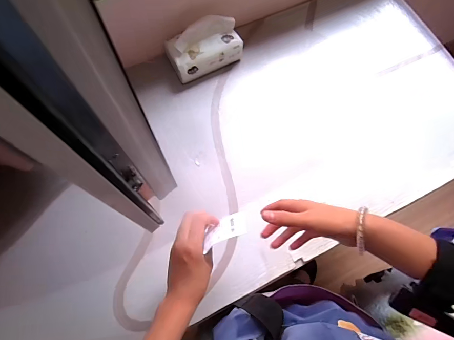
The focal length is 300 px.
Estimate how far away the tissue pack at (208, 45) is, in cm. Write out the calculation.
Edge pixels: (170, 61), (236, 32)
Actual span ≈ 16.1 cm
Apparent span = √((236 − 170)² + (61 − 32)²) = 72 px
Depth = focal length × actual span ÷ apparent span = 300 × 16.1 ÷ 72 = 67.1 cm
